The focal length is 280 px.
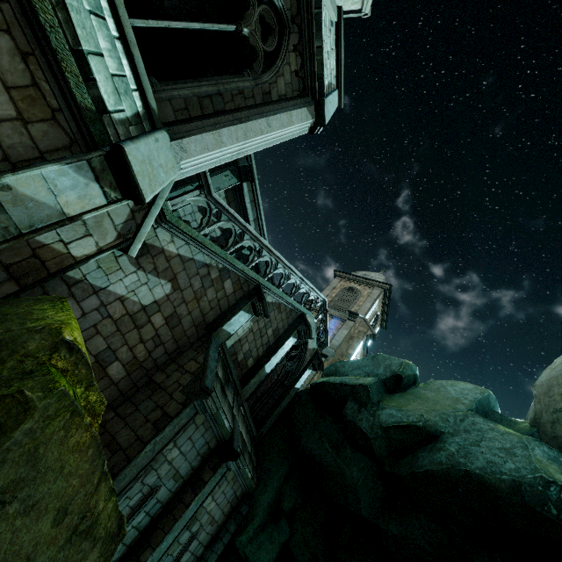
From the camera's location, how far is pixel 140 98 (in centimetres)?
468

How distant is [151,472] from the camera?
6773 millimetres

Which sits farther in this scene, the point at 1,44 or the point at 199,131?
the point at 199,131

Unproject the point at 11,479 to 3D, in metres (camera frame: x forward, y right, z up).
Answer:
(1.92, -1.84, -1.36)

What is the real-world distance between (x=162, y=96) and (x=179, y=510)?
9587mm

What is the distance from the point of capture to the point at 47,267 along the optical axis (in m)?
4.35

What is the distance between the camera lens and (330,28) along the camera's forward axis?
434 inches

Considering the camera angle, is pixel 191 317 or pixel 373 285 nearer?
pixel 191 317

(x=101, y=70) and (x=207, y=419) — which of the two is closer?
(x=101, y=70)

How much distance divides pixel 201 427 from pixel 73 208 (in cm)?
658

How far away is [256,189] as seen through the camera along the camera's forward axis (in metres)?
11.7

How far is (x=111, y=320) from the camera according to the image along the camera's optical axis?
19.9 ft

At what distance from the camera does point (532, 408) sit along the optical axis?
905cm

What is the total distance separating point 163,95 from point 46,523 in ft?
19.3

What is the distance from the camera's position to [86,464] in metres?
2.43

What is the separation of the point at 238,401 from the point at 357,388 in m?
4.39

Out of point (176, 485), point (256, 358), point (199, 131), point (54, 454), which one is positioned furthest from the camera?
point (256, 358)

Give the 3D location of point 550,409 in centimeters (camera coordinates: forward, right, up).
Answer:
(766, 734, -351)

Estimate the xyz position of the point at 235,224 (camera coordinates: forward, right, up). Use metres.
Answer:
(8.15, -1.31, 1.64)

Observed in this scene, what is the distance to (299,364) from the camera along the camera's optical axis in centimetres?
1415

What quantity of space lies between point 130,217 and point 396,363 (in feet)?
32.9

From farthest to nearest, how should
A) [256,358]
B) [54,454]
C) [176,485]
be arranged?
[256,358], [176,485], [54,454]

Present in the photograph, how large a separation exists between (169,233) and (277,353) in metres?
6.70
